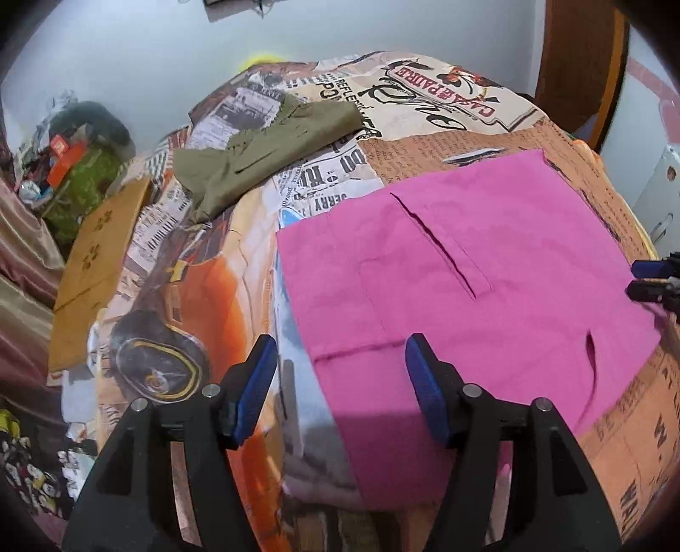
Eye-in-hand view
What's the distance from my viewpoint to the surface at column 404, row 464?
(A) 0.058 m (B) 0.028 m (C) 0.084 m (D) 0.041 m
(C) 0.084 m
The surface at column 404, row 464 and the surface at column 120, row 223: distance?
(A) 0.695 m (B) 0.207 m (C) 0.379 m
(A) 0.695 m
Relative to the surface at column 443, row 363, how far back does the surface at column 281, row 111 sit?
(A) 0.310 m (B) 0.154 m
(A) 0.310 m
I want to know how far the surface at column 138, row 259 is from the camera.
(A) 0.142 m (B) 0.039 m (C) 0.273 m (D) 0.074 m
(C) 0.273 m
How much distance separates the camera from the surface at column 519, row 383?
(A) 0.051 m (B) 0.027 m (C) 0.094 m (D) 0.173 m
(C) 0.094 m
How far from the camera would you say the surface at column 120, row 223 is?
(A) 0.904 m (B) 0.451 m
(B) 0.451 m
